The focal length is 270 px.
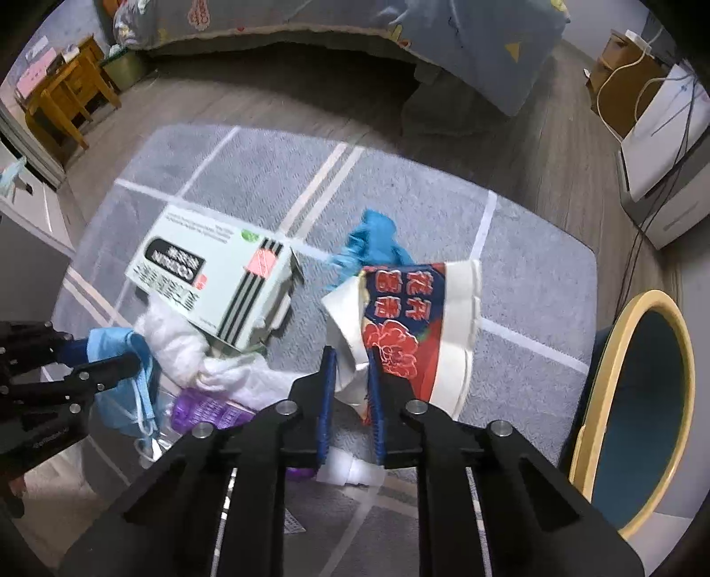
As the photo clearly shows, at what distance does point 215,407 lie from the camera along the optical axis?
5.08 inches

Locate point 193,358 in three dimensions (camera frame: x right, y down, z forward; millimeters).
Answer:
(-95, 41, 141)

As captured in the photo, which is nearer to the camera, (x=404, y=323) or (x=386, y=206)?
(x=404, y=323)

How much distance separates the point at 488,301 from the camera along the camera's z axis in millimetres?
167

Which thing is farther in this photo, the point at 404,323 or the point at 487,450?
the point at 404,323

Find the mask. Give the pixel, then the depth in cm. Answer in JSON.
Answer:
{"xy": [129, 382], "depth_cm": 13.2}

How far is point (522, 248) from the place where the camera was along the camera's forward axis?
177mm

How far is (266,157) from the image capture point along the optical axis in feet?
0.686

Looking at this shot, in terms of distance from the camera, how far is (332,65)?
0.617m

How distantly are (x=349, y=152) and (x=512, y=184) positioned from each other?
1.475 ft

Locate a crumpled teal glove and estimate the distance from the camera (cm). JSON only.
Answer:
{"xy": [373, 244], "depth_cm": 14.3}

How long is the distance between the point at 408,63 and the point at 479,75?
0.475 m

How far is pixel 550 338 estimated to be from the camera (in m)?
0.155

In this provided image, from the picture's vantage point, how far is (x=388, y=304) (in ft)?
0.393

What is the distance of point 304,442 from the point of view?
0.066 m

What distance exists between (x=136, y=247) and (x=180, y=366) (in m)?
0.136

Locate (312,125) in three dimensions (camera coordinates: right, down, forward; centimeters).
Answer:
(-8.6, -36.7, 52.5)

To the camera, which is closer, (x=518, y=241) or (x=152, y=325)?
(x=152, y=325)

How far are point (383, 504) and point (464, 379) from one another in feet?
0.320
